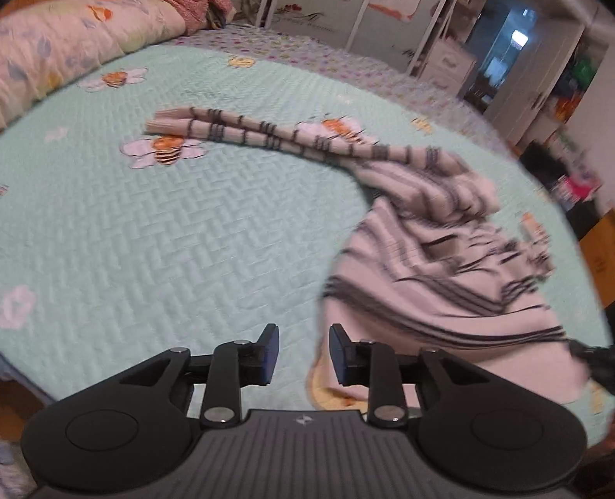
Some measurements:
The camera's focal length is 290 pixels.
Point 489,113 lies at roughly 2.627 m from the camera.
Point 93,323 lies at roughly 0.198 m from the camera.
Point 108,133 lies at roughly 0.367 m from the camera.
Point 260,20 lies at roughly 1.803 m from the camera.
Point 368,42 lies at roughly 1.893 m from the camera.
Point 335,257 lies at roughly 0.329 m from the camera.
